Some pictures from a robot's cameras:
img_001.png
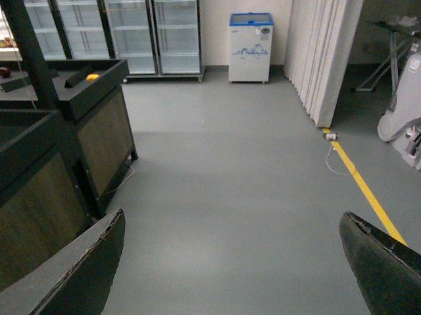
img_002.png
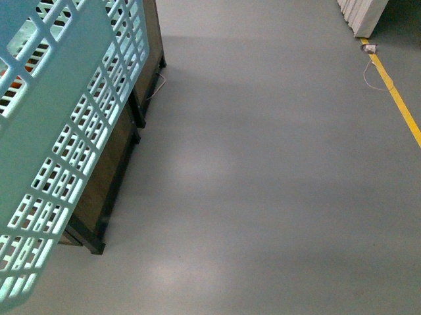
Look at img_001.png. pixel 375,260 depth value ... 8 cm
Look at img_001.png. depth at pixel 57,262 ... 7 cm
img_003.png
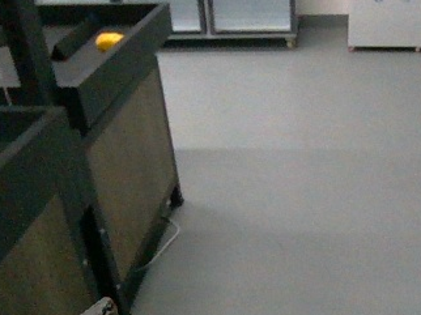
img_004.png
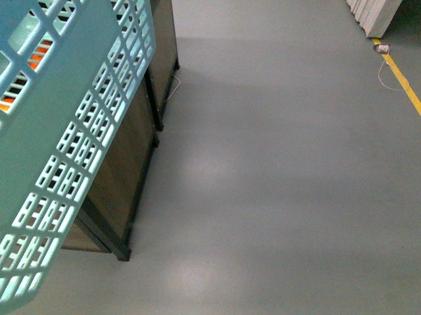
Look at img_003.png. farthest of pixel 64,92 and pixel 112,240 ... pixel 112,240
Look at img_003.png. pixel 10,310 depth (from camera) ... 87 cm
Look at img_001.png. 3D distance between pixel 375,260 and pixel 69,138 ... 118 cm
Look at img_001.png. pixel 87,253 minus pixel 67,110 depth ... -98 cm
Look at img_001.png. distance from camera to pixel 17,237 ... 81 cm
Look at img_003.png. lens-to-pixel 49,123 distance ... 91 cm
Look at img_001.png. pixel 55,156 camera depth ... 99 cm
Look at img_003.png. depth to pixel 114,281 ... 120 cm
